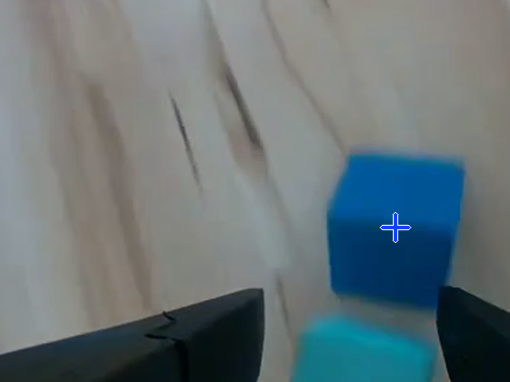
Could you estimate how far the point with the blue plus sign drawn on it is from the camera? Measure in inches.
Its depth is about 4.1 in.
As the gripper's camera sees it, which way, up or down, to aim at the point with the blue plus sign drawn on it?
Go up to aim at the point with the blue plus sign drawn on it.
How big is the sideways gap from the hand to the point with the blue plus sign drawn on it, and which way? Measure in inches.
About 0.4 in right, I think.
